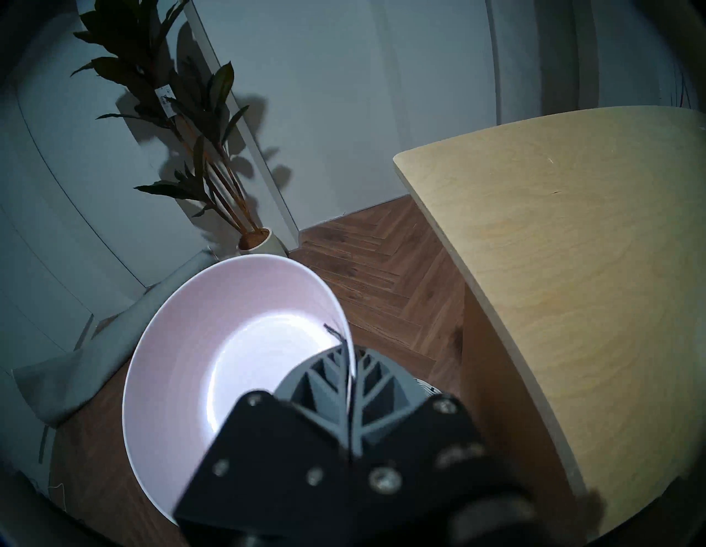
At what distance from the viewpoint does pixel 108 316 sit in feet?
5.94

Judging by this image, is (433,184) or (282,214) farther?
(282,214)

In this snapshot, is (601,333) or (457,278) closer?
(601,333)

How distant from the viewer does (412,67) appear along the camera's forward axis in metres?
1.13

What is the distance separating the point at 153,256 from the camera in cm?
176.0

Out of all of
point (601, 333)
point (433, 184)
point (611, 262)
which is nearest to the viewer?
point (601, 333)

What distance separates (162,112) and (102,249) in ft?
4.07

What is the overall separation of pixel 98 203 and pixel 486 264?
7.038ft

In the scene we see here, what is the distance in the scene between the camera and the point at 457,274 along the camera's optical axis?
3.758 ft

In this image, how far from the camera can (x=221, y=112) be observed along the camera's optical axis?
1.09 metres

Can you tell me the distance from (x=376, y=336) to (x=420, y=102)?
1135 mm

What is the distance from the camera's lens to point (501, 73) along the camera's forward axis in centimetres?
132.6

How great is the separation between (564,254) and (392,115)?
1526 millimetres

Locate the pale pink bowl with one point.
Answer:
(229, 344)

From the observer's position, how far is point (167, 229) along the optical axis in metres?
1.65

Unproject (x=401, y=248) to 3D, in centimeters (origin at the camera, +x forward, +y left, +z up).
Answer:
(137.4, -26.5, 12.8)

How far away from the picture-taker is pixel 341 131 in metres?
1.45

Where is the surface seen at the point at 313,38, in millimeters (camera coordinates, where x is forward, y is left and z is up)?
(1138, 176, 1134)
